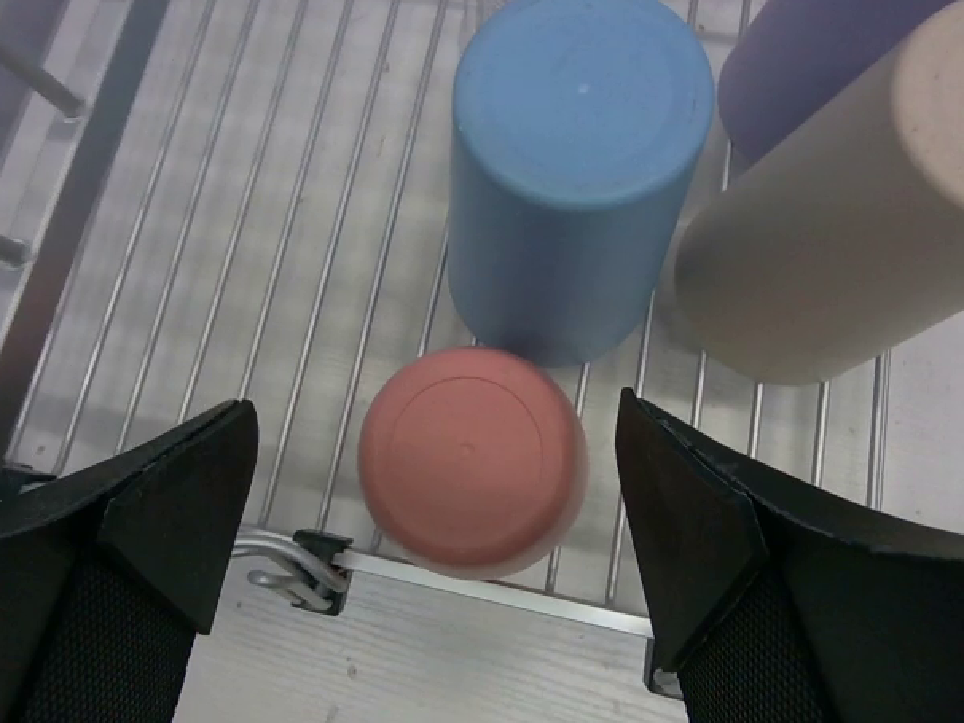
Measured sideways from the fingers, the position of the dish rack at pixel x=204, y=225 is 5.0 inches to the left.
Straight-line range from the fingertips to the lilac tumbler at pixel x=834, y=15: 7.4 inches.
Taken left-right from the claw, the blue tumbler at pixel x=583, y=85 is located 1.4 inches to the right.
